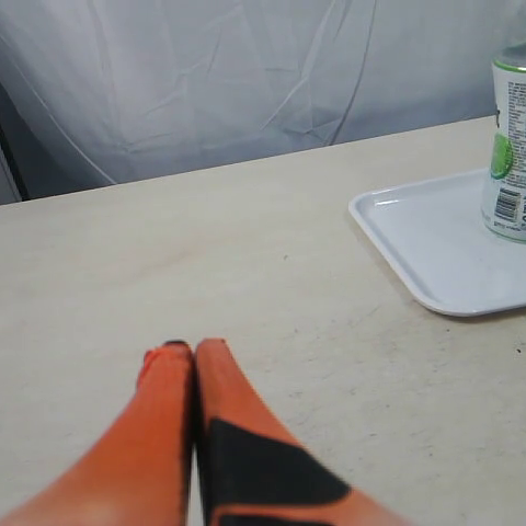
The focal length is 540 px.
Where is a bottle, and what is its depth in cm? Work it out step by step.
Pixel: (511, 192)
Opposite edges: (510, 23), (510, 238)
Size in pixels = 238 - 23 = 215 px
Physical size ≈ 17.6 cm
Distance = focal length · physical size / size in pixels = 540 · 17.6 / 215 = 44.2 cm
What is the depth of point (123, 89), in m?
0.755
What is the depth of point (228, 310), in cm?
45.1
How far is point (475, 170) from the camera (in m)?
0.581
